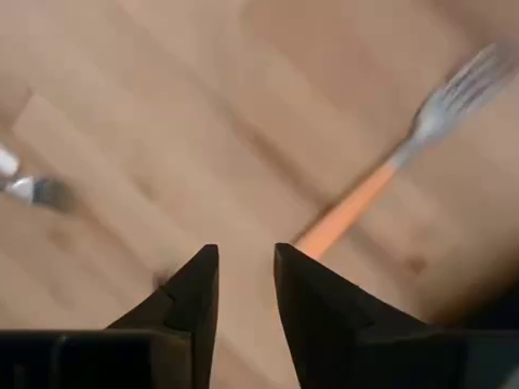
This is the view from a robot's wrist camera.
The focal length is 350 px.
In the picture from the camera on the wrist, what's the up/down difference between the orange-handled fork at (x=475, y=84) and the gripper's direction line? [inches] up 1.8 in
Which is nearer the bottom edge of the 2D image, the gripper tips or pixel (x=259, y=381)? pixel (x=259, y=381)
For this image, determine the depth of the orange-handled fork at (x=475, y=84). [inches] 8.3 in
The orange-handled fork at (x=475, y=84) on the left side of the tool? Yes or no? no
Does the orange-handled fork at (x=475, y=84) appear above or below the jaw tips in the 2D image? above
